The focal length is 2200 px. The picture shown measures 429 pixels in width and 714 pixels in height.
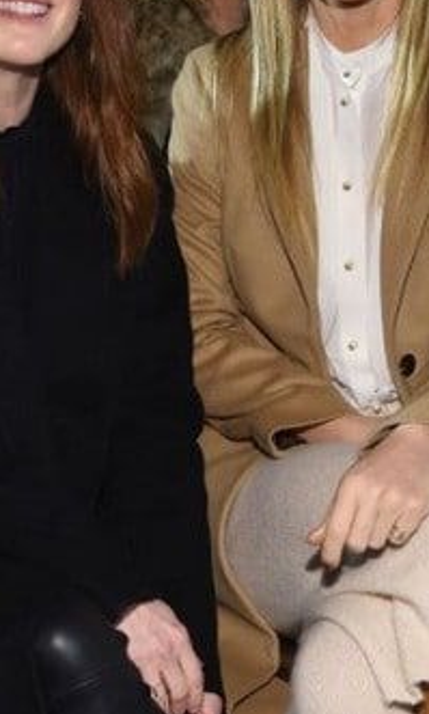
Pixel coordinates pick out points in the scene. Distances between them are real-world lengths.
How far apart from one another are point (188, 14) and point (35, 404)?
1641mm

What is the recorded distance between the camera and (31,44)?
2.56 meters

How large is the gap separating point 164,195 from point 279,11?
0.30 metres

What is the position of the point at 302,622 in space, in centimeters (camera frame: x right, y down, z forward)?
(10, 31, 258)

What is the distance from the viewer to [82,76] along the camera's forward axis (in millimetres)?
2692

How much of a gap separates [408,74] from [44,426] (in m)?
0.65

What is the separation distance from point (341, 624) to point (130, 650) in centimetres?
23

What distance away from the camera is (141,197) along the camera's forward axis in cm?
266

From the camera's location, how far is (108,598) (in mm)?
2418

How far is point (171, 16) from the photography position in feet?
13.1

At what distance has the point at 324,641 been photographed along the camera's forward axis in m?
2.43

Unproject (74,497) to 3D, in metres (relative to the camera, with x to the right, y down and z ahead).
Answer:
(-0.16, 0.16, 2.52)

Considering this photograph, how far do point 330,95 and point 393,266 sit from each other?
9.7 inches

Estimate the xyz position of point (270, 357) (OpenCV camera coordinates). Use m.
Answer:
(0.07, 0.00, 2.76)

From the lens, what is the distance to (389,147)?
2728mm

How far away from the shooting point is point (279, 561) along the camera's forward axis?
261 cm

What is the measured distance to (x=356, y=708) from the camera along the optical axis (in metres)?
2.38

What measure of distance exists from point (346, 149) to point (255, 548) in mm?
524
